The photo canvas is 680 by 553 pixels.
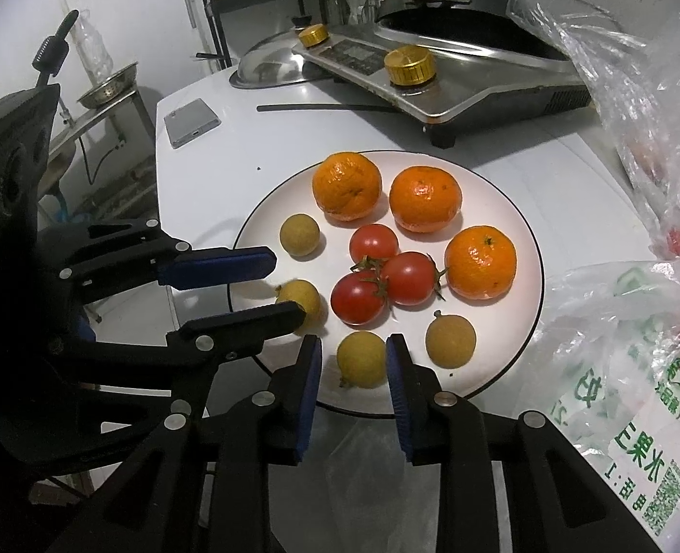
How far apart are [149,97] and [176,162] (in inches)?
48.54

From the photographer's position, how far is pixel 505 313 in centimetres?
13.9

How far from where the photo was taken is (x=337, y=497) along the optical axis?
115 millimetres

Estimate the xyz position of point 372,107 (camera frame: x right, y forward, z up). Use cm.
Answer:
(3.6, 30.8, 19.8)

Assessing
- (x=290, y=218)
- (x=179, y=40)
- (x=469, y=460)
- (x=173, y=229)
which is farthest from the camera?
(x=179, y=40)

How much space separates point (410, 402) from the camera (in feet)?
0.259

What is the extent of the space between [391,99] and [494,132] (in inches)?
5.58

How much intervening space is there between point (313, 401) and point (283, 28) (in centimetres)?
124.7

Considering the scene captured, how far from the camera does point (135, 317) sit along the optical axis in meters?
1.086

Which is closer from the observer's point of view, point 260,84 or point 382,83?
point 382,83

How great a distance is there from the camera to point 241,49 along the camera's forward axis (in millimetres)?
841

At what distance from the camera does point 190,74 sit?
100.8cm

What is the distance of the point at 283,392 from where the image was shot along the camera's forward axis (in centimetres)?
8.6

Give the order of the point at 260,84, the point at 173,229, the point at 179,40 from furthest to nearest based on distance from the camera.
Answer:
the point at 179,40
the point at 260,84
the point at 173,229

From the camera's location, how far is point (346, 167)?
16.9 centimetres

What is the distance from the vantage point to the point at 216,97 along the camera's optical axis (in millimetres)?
430

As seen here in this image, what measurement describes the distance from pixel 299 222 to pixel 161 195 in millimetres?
206

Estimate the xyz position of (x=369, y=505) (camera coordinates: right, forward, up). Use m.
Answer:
(0.012, 0.110, -0.109)

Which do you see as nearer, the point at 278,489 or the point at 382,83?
the point at 278,489

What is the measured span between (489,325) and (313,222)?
11.8cm

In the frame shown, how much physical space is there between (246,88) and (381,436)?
1.745ft

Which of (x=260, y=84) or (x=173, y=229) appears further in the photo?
(x=260, y=84)

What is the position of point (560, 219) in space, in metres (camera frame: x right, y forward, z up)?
(0.179, 0.189, 0.045)
